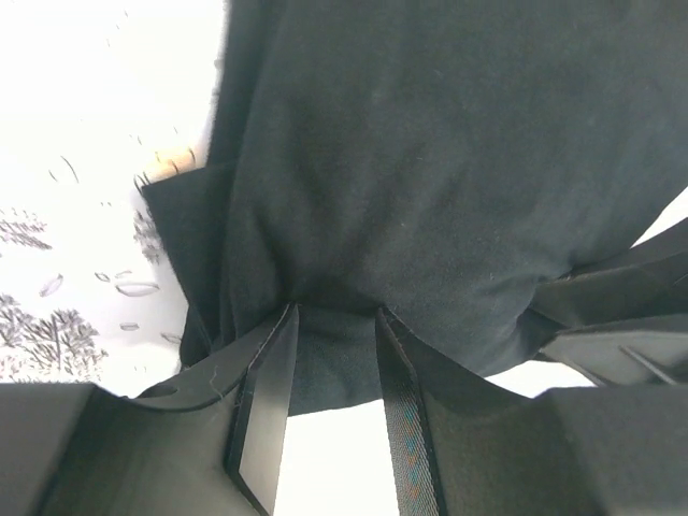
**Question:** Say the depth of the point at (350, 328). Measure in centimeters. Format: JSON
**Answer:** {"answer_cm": 16}

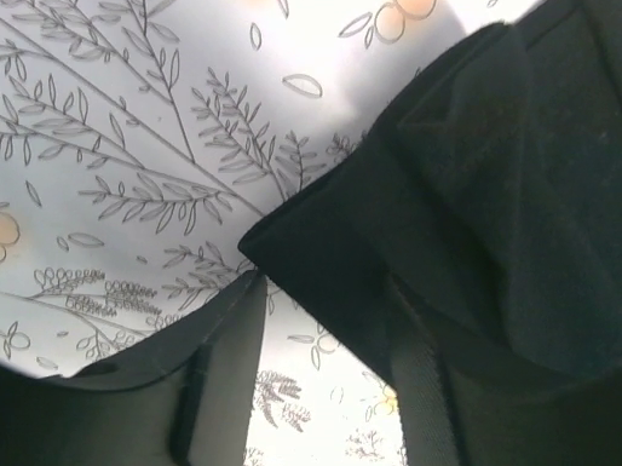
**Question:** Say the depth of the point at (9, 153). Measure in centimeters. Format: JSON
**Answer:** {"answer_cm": 12}

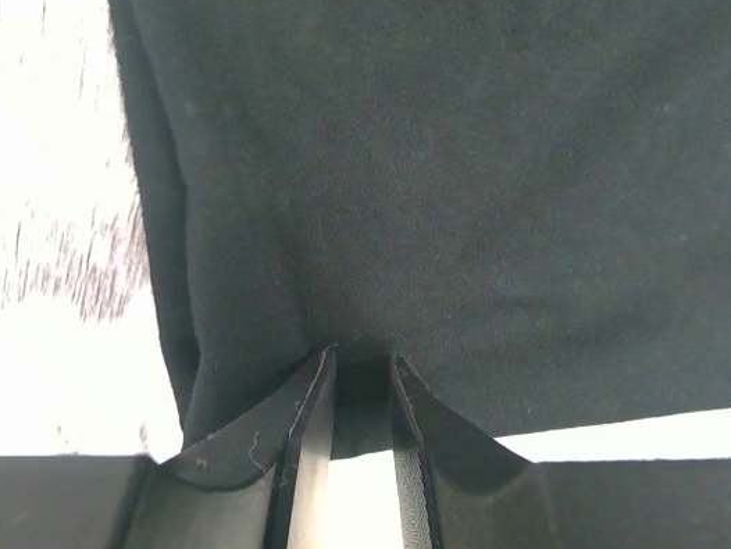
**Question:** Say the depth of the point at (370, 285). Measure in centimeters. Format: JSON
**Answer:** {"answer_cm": 13}

